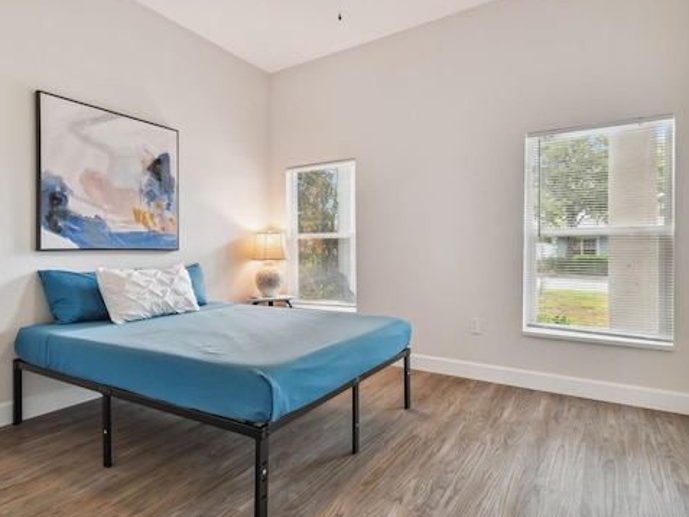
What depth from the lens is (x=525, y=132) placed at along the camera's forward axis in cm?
323

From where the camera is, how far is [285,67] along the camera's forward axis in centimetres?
446

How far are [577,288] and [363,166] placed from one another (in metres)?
2.11

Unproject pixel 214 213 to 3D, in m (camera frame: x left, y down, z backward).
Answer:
(1.28, -0.46, -4.03)

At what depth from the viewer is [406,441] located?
239 centimetres

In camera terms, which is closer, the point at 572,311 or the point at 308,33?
the point at 572,311

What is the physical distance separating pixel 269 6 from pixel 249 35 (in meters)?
0.54

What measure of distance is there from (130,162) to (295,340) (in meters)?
2.14

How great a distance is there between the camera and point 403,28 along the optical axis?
12.0 feet

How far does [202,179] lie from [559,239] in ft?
10.4

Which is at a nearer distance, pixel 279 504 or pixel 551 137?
pixel 279 504

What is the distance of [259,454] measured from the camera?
162cm

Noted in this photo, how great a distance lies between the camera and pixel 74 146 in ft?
9.37

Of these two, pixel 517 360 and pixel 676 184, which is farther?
pixel 517 360

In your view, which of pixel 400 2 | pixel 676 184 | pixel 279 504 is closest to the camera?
pixel 279 504

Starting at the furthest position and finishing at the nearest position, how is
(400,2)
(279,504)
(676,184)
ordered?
(400,2)
(676,184)
(279,504)

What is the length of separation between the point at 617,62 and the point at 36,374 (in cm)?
445

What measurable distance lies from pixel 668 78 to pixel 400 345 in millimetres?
2509

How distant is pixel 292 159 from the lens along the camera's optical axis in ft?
14.7

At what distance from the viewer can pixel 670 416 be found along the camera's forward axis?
2720 millimetres

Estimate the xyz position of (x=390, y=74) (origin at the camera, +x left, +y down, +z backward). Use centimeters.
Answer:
(-43, -173, -380)

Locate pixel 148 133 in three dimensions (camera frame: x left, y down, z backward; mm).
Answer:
(1630, -1041, -3354)

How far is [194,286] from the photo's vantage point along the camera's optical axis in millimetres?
3545
